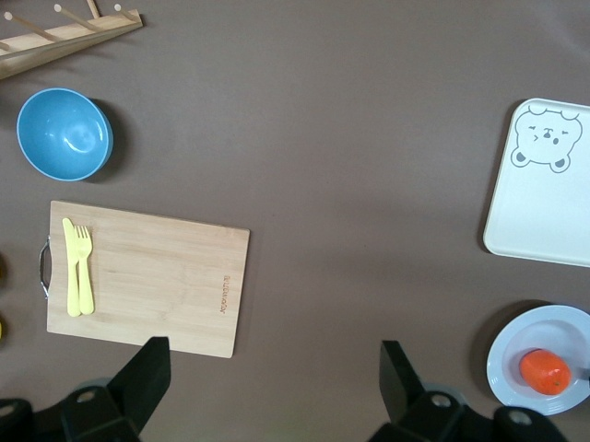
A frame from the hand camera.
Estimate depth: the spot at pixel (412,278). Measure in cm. 63.6 centimeters
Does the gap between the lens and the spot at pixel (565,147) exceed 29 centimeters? yes
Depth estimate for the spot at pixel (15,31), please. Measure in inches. 21.5 inches
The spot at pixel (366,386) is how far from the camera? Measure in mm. 671 millimeters
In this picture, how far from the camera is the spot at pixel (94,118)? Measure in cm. 55.1 centimeters
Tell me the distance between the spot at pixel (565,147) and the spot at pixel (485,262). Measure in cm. 23.4 centimeters
